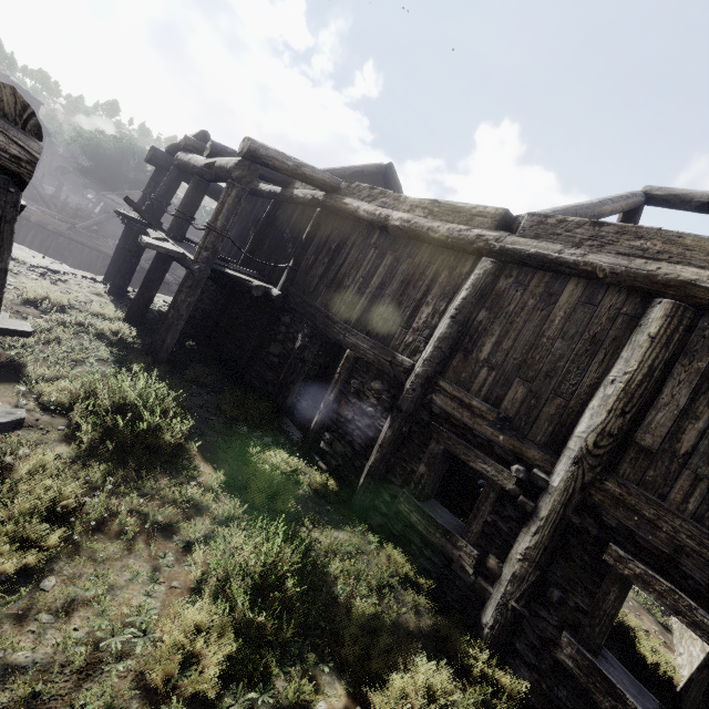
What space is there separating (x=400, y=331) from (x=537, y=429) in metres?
2.74

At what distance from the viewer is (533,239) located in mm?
5301

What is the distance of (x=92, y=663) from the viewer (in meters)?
2.61

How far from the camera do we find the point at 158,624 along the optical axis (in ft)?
9.72

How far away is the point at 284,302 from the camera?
29.3 ft

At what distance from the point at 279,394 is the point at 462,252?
485cm

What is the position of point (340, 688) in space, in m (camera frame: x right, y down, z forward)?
(-0.13, 3.05, 3.24)

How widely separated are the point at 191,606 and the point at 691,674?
7.41m

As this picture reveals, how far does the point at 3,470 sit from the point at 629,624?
9.60m

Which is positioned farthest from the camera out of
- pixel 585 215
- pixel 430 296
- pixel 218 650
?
pixel 585 215

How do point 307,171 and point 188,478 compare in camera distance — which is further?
point 307,171

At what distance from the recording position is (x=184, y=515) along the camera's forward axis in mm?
4273

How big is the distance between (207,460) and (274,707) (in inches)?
130

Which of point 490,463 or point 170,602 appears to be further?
point 490,463

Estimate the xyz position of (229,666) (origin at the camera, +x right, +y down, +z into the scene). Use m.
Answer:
(-1.04, 2.60, 2.96)

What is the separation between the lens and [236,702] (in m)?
2.77

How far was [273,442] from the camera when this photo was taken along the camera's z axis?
6836mm

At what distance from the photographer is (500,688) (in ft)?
12.7

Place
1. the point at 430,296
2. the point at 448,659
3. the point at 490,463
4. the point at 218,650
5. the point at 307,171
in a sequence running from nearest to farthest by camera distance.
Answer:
1. the point at 218,650
2. the point at 448,659
3. the point at 490,463
4. the point at 430,296
5. the point at 307,171

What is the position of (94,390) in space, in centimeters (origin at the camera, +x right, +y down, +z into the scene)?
(-378, 52, 515)

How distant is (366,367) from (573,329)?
3399 millimetres

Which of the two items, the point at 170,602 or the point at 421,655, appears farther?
the point at 421,655

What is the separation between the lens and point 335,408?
22.6 ft
